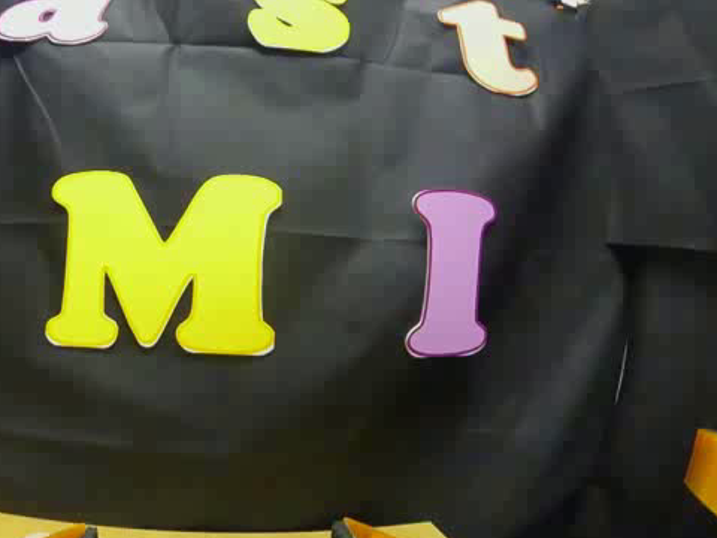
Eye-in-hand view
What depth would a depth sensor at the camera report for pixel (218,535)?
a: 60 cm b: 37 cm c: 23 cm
a: 60 cm
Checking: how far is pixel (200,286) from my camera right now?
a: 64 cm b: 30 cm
a: 64 cm
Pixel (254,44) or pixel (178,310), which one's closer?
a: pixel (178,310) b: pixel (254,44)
a: pixel (178,310)
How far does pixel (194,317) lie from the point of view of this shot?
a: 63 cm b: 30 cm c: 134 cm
a: 63 cm
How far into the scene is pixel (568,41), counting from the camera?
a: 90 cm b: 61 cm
a: 90 cm
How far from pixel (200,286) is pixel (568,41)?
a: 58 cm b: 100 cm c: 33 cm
b: 100 cm
